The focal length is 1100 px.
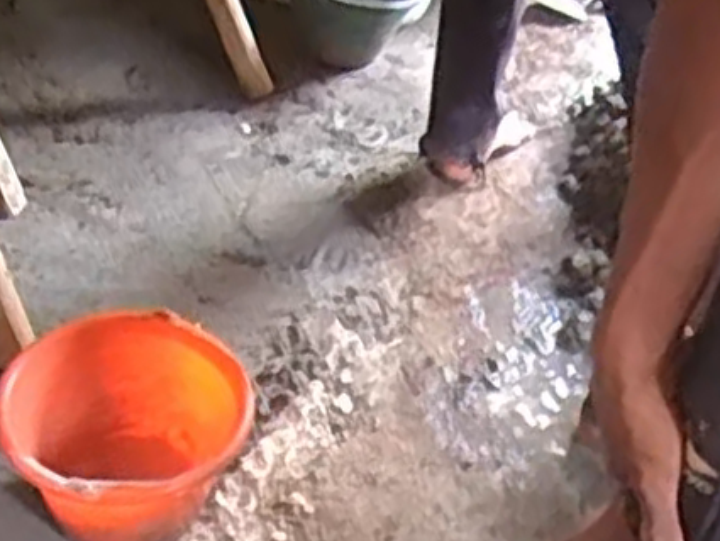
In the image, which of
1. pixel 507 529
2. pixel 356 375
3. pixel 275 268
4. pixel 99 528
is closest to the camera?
pixel 99 528

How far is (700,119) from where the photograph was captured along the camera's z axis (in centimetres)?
51.1

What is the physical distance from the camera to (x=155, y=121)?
1792mm

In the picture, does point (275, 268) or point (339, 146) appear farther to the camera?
point (339, 146)

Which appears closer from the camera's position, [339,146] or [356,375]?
[356,375]

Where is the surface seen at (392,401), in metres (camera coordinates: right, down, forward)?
(0.040, 0.163, 1.376)

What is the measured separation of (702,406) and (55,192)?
1201 mm

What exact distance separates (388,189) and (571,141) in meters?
0.38

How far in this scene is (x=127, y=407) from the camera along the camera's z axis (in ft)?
4.09

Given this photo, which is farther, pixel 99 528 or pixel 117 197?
pixel 117 197

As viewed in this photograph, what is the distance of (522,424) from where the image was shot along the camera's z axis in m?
1.37

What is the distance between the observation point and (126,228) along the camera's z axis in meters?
1.57

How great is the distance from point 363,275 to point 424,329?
126 millimetres

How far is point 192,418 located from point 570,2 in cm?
141.0

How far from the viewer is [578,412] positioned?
1.40 m

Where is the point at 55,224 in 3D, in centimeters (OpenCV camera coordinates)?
(-43.0, -6.5, 153.9)

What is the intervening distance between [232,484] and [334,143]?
707 millimetres

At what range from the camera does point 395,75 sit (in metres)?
2.00

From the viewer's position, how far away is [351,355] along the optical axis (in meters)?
1.42

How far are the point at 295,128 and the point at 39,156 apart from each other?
410 mm

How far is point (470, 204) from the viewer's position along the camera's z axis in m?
1.71

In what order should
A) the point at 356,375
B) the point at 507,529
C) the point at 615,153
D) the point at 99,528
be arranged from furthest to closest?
1. the point at 615,153
2. the point at 356,375
3. the point at 507,529
4. the point at 99,528

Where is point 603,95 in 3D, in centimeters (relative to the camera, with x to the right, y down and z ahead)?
(42.0, -30.1, 190.6)
